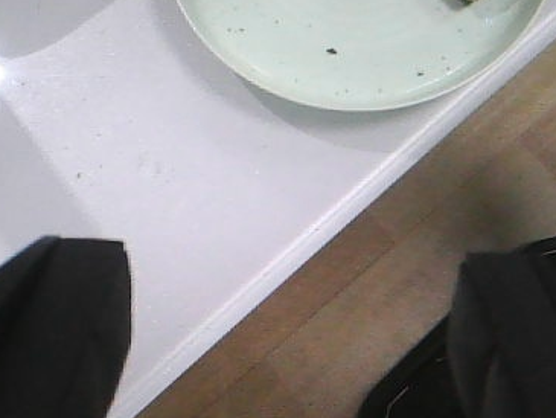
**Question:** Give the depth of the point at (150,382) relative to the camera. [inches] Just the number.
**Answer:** 12.9

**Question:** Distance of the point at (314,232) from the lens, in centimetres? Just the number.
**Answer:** 33.1

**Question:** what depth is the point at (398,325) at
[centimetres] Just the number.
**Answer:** 107.6

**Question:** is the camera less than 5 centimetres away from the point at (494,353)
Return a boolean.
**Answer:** False

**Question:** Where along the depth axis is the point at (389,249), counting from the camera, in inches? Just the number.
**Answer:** 43.3

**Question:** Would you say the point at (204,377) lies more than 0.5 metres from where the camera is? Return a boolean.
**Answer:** True

